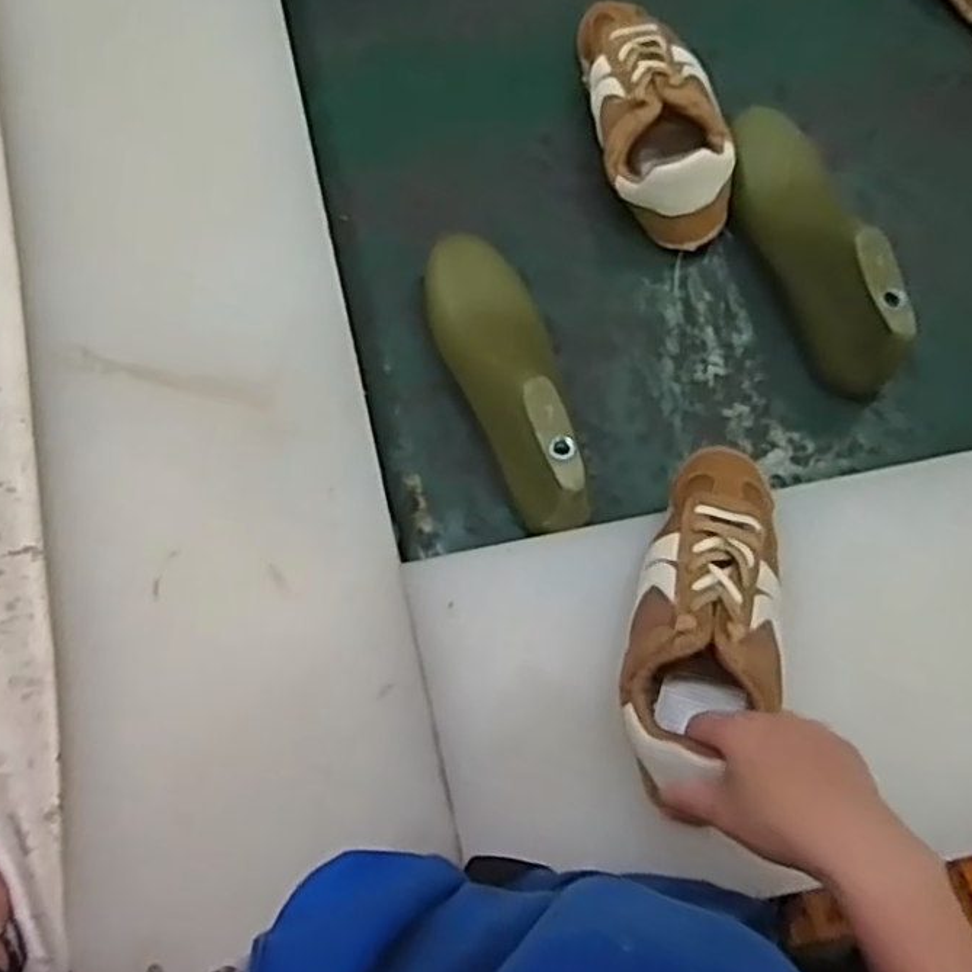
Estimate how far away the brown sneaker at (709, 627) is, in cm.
53.4
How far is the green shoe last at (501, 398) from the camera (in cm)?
62.7
